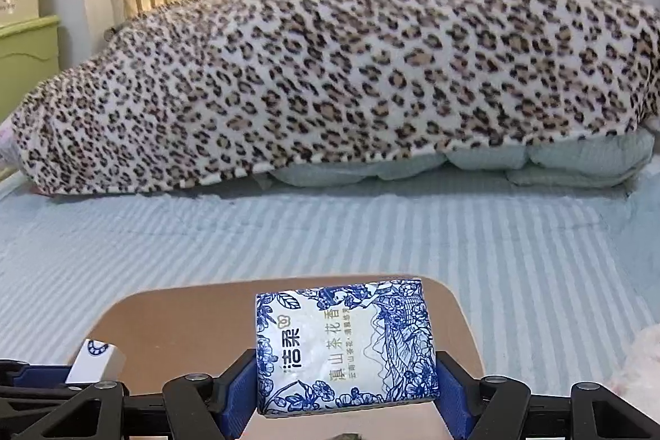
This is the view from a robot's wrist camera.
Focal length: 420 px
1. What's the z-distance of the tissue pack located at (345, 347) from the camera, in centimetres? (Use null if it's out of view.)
12.8
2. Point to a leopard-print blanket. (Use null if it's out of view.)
(379, 77)
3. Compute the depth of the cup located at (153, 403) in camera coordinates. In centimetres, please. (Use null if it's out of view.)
null
